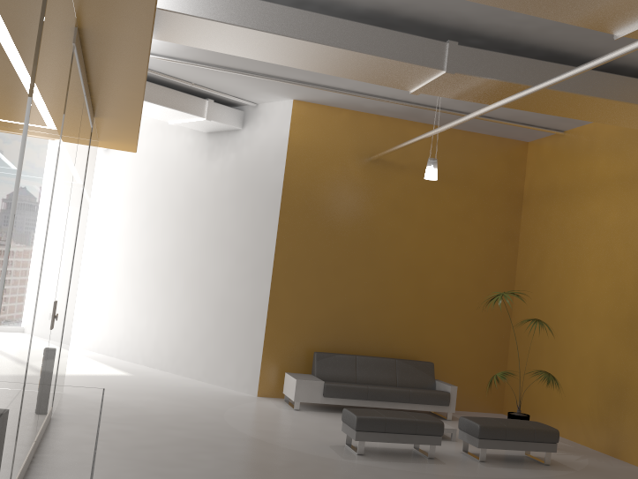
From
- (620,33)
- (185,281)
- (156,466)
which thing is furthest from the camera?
(185,281)

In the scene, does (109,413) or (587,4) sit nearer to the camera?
(587,4)

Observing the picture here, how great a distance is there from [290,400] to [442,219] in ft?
12.2

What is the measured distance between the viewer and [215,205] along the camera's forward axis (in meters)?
13.0

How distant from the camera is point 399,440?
8.34m

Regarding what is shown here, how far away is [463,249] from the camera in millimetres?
12541

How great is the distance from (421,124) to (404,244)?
195 centimetres

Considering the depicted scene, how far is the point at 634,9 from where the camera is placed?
5919 millimetres

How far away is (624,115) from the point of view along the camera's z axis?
8857 millimetres

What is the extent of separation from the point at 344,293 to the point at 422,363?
1.60m

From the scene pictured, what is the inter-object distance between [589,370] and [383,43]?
553cm

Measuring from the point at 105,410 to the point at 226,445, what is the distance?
1958mm

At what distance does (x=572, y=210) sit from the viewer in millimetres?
11335

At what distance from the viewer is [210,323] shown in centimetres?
1270

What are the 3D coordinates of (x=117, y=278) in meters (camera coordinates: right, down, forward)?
(-3.77, 0.73, 14.92)

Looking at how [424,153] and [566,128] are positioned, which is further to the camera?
[424,153]

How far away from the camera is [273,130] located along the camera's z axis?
12191 millimetres

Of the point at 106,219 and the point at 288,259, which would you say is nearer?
the point at 288,259

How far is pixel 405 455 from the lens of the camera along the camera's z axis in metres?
8.48

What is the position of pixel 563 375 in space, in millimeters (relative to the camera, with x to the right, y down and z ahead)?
(3485, 1938, 11036)

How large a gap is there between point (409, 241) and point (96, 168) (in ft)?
23.5

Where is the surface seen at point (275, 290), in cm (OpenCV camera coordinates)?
(-64, 77, 1179)

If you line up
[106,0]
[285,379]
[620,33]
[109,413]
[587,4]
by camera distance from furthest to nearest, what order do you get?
[285,379], [109,413], [620,33], [587,4], [106,0]
